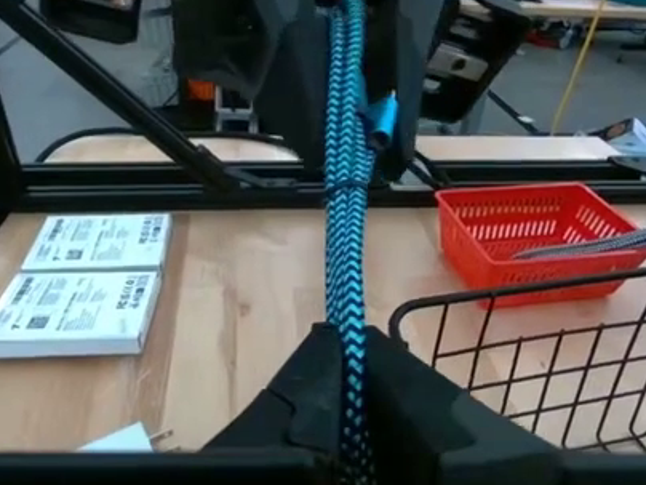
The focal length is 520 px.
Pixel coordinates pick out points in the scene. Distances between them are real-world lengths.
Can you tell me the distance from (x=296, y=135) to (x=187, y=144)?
1.228 ft

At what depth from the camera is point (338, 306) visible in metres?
0.103

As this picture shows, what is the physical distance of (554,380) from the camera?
378 mm

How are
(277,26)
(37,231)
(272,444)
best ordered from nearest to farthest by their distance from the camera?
1. (272,444)
2. (277,26)
3. (37,231)

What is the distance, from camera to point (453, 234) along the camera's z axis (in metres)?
0.448

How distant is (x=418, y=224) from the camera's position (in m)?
0.535

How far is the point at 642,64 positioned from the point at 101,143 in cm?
462.0

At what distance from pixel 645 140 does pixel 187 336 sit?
2.299m

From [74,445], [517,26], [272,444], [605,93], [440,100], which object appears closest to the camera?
[272,444]

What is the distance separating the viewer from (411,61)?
0.508 feet

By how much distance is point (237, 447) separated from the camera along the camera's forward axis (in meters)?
0.057

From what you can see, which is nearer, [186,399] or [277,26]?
[277,26]

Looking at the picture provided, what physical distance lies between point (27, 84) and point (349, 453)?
3.524 meters

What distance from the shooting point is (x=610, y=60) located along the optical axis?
4.200 meters

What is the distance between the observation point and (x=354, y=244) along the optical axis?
0.366 feet

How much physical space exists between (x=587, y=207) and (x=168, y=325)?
38.8cm

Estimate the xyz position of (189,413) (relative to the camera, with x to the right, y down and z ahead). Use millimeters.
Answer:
(-87, 111, 328)

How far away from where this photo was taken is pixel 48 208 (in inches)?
19.87

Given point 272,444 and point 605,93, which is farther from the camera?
point 605,93

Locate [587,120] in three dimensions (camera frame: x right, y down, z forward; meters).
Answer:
(1.523, -0.701, 3.104)

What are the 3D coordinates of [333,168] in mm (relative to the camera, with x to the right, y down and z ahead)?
(2, -17, 124)

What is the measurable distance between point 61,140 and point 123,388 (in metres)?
0.407

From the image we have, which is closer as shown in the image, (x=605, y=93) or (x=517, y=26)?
(x=517, y=26)
